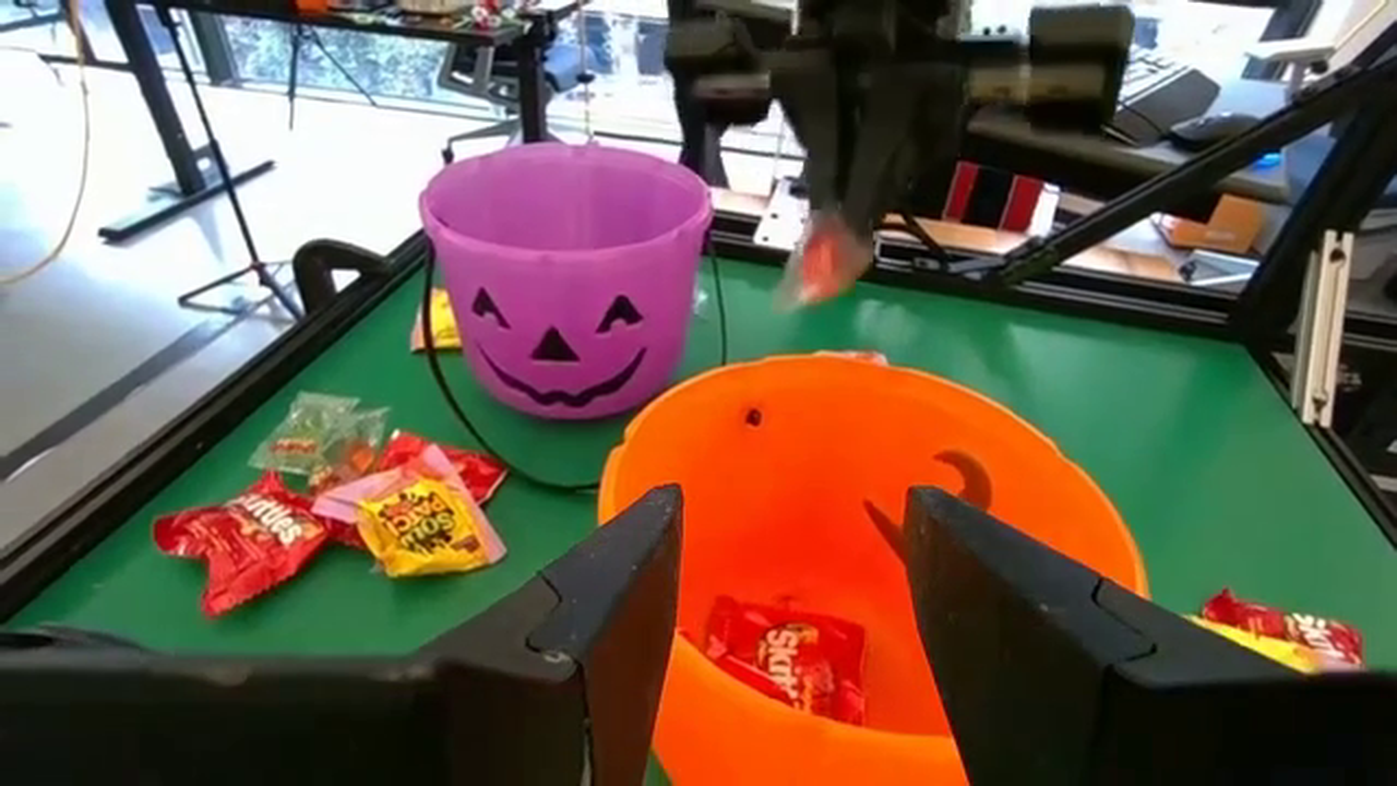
If this photo were rotated 180 degrees, would the yellow packet @ (428, 536) end up left of centre? -> no
With pixel x increasing to the right, is the image centre's x minus the red packet @ (254, 536)'s x-coordinate negative or positive? -> positive
